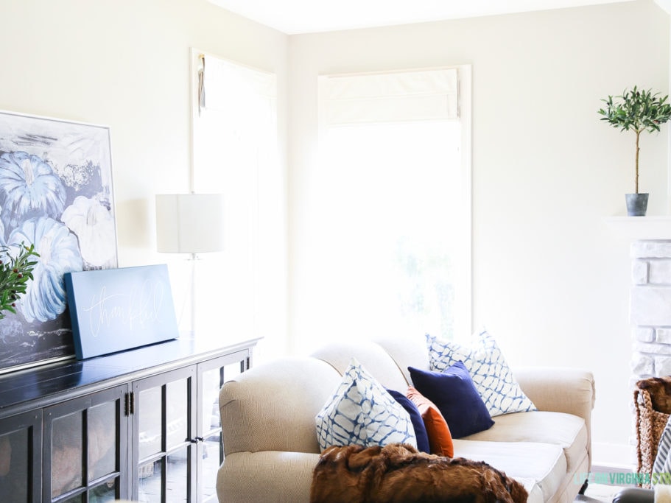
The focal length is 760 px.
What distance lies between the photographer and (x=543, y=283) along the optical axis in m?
4.65

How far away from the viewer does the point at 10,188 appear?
2.91 meters

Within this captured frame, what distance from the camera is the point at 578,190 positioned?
4.55 m

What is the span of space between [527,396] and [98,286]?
2.09 m

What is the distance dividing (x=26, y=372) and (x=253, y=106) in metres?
2.39

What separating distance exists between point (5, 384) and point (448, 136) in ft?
10.4

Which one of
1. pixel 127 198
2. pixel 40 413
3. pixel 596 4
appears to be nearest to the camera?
pixel 40 413

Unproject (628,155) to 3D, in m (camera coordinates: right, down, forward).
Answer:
(1.71, -0.56, 4.43)

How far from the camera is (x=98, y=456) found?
264 cm

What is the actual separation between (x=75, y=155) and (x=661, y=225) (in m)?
3.06

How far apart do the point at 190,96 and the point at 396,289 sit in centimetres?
189

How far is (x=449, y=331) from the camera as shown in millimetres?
4935

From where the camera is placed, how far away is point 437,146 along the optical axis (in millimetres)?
4915

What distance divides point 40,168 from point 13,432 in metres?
1.21

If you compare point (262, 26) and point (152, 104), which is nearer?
point (152, 104)

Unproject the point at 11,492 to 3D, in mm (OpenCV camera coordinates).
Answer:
(-973, 723, 2268)

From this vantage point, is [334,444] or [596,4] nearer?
[334,444]

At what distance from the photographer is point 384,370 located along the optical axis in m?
3.17

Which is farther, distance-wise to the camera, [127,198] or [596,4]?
[596,4]

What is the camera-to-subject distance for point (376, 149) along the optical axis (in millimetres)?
5053

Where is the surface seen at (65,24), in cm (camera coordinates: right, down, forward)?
(-117, -98, 327)

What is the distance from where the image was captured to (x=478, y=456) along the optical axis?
9.62 feet

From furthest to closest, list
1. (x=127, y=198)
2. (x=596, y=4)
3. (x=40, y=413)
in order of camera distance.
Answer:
1. (x=596, y=4)
2. (x=127, y=198)
3. (x=40, y=413)
